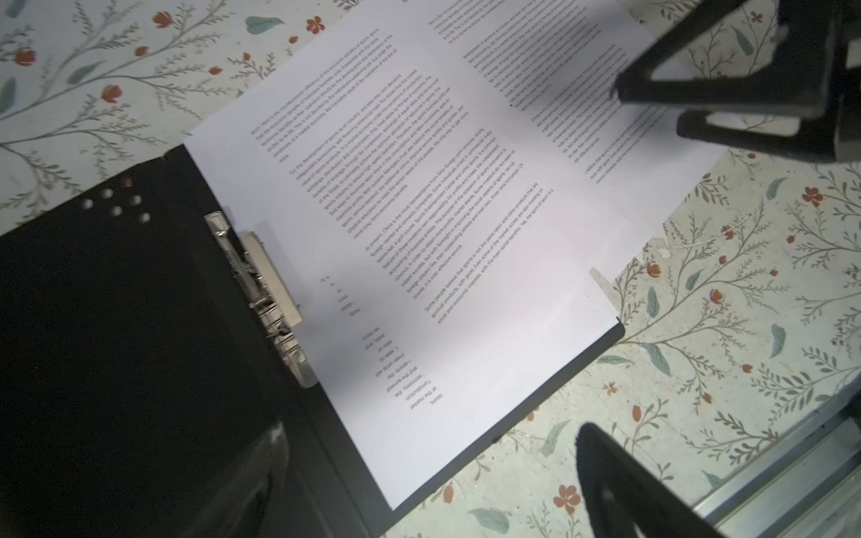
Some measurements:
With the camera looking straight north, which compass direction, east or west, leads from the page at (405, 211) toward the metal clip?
West.
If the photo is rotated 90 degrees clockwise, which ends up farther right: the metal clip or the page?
The page.
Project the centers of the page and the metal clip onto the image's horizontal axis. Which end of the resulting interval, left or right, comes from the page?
Right.
